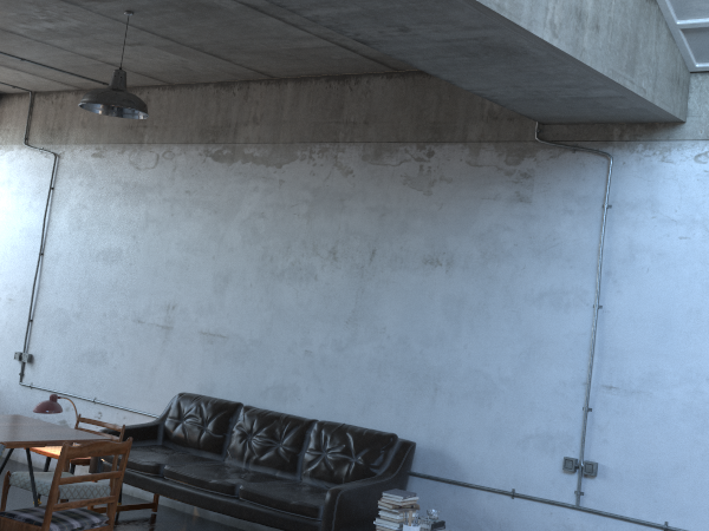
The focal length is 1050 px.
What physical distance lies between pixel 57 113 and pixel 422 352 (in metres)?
5.49

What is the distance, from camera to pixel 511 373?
7.54 m

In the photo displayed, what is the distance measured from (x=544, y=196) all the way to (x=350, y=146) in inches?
75.7

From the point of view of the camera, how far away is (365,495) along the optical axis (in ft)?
24.2

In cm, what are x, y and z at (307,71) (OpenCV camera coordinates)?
(-40, -167, 894)

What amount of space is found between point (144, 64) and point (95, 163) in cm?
174

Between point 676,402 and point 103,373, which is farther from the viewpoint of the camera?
point 103,373

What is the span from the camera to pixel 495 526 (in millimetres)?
7490

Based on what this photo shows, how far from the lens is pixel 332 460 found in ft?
26.0

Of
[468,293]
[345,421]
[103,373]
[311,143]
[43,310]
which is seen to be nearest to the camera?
[468,293]

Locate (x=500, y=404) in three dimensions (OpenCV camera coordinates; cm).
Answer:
(105, 99, 757)

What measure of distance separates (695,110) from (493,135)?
1.58 metres

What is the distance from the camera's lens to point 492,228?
7.77 meters

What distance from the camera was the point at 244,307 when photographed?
9.29 metres

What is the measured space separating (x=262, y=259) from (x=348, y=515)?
275 cm

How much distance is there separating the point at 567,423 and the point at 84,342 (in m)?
5.35

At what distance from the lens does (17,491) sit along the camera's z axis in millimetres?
9541

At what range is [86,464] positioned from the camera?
29.3 ft

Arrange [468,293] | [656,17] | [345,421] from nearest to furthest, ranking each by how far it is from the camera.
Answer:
[656,17]
[468,293]
[345,421]

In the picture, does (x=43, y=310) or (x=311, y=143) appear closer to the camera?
(x=311, y=143)

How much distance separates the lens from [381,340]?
8305 millimetres

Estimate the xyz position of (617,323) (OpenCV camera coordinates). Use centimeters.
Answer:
(178, 40, 706)

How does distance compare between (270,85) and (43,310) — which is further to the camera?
(43,310)
